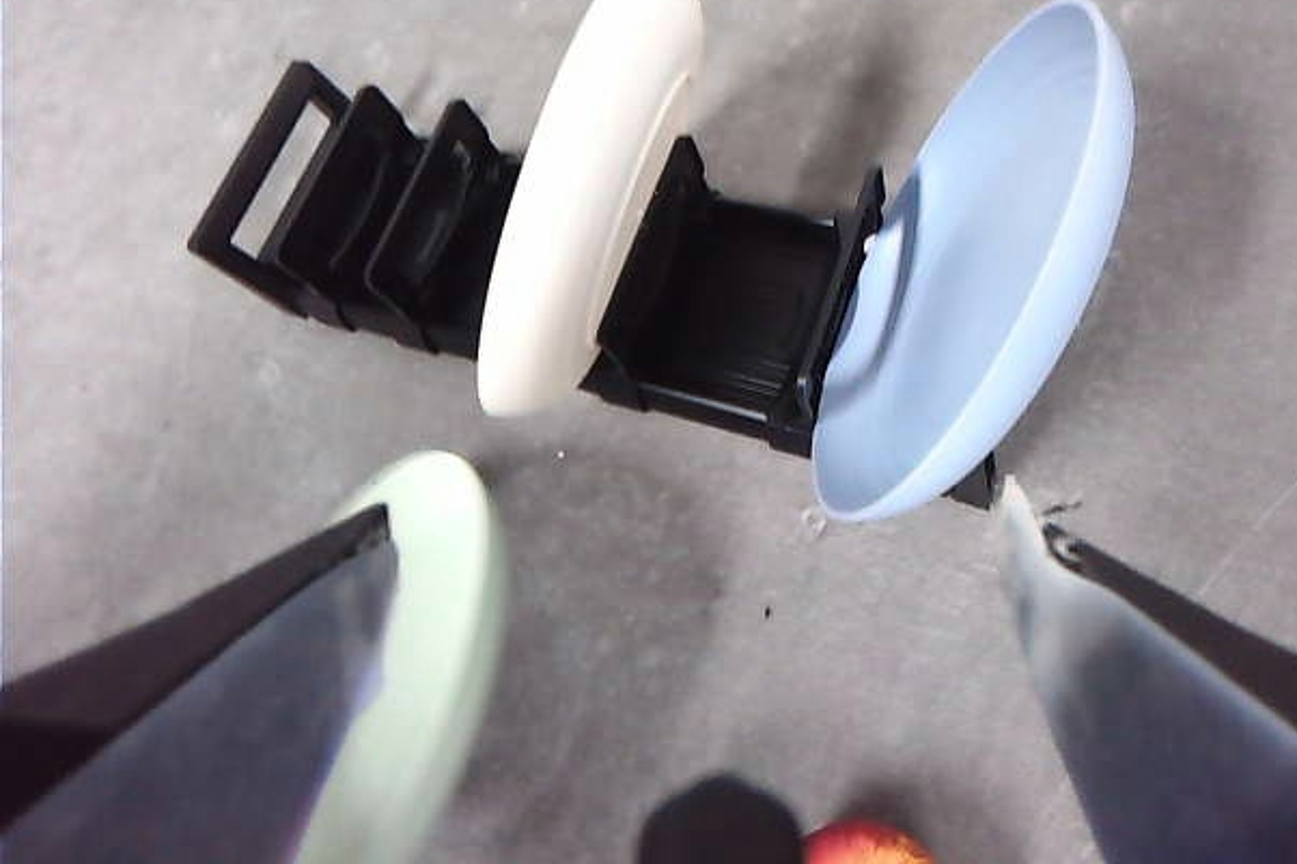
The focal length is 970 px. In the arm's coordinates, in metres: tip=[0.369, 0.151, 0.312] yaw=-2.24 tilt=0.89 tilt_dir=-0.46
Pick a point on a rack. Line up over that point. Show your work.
Rack: pixel (709, 317)
Going straight down, the gripper lands at: (882, 750)
Error right in the picture ≈ -0.066 m
Error up in the picture ≈ 0.193 m
Picture right, in the arm's axes = (cos(yaw), sin(yaw)) = (cos(-2.24), sin(-2.24)) = (-0.620, -0.784)
Picture up, in the arm's axes = (-sin(yaw), cos(yaw)) = (0.784, -0.620)
Move = error right × picture right + error up × picture up = -0.066 × (-0.620, -0.784) + 0.193 × (0.784, -0.620) = (0.192, -0.068) m
Target = tip + move = (0.369, 0.151) + (0.192, -0.068) = (0.561, 0.083) m
Distance to move = √(0.192² + (-0.068)²) = 0.204 m
Lined up before the move (within 0.02 m)? 0.204 ≥ 0.02, so no
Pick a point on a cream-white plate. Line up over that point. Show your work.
Cream-white plate: pixel (589, 173)
Going straight down, the gripper lands at: (882, 750)
Error right in the picture ≈ -0.065 m
Error up in the picture ≈ 0.155 m
Picture right, in the arm's axes = (cos(yaw), sin(yaw)) = (cos(-2.24), sin(-2.24)) = (-0.620, -0.784)
Picture up, in the arm's axes = (-sin(yaw), cos(yaw)) = (0.784, -0.620)
Move = error right × picture right + error up × picture up = -0.065 × (-0.620, -0.784) + 0.155 × (0.784, -0.620) = (0.162, -0.045) m
Target = tip + move = (0.369, 0.151) + (0.162, -0.045) = (0.531, 0.106) m
Distance to move = √(0.162² + (-0.045)²) = 0.168 m
Lined up before the move (within 0.02 m)? 0.168 ≥ 0.02, so no
